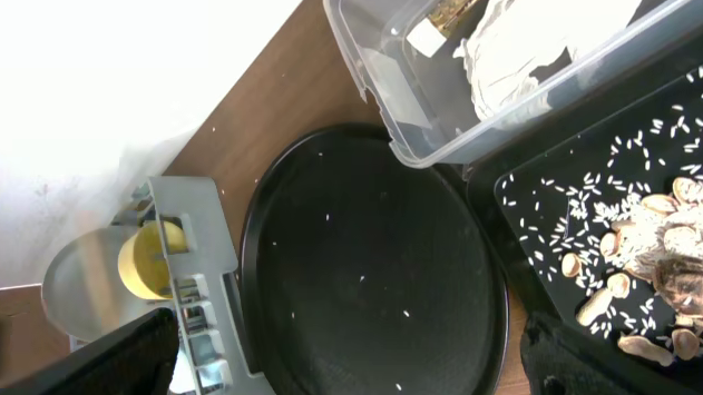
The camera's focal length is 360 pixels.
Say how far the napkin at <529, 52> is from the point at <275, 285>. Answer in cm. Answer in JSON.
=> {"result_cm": 39.4}
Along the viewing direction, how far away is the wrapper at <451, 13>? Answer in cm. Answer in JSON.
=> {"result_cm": 31.0}
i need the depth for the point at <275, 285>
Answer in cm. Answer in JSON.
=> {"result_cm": 48.8}
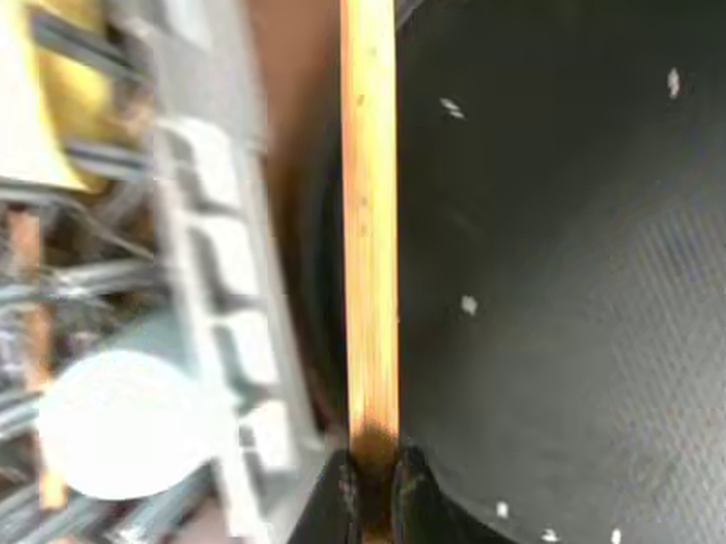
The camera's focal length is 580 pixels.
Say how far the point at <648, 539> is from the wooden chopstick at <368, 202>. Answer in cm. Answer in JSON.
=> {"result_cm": 26.7}
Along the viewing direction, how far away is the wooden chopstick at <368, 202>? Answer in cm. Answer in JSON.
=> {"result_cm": 9.0}
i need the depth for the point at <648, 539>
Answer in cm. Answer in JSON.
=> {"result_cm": 27.2}
